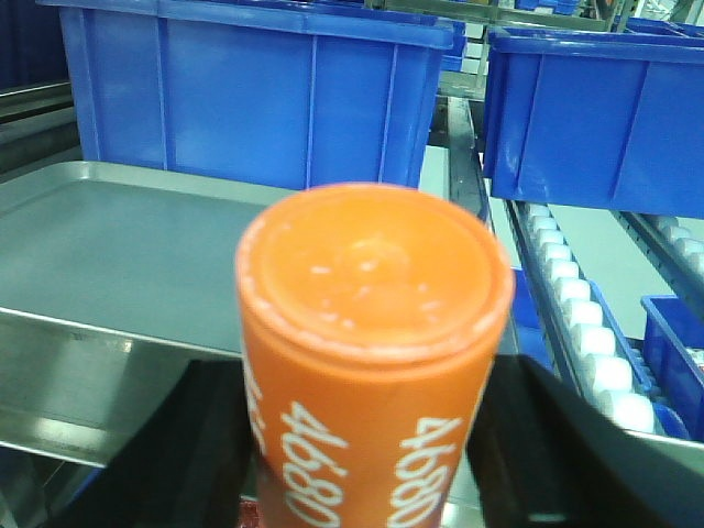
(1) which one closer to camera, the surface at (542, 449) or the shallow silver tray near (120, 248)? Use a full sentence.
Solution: Between the surface at (542, 449) and the shallow silver tray near (120, 248), the one closer to the camera is the surface at (542, 449).
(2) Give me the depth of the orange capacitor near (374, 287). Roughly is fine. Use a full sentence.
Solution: The camera sees the orange capacitor near (374, 287) at a depth of 3 inches.
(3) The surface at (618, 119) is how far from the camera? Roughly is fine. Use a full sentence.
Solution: Measured from the camera, the surface at (618, 119) is 22 inches away.
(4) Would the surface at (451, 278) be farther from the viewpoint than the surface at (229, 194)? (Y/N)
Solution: N
